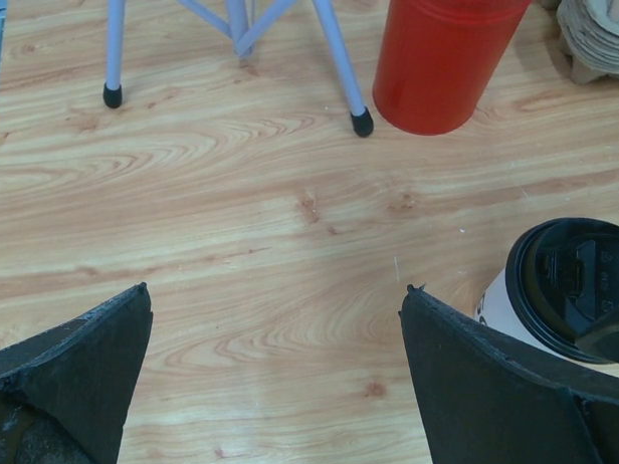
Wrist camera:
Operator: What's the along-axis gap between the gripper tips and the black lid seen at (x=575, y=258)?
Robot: approx. 0.072 m
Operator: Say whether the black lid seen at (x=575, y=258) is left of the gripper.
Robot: no
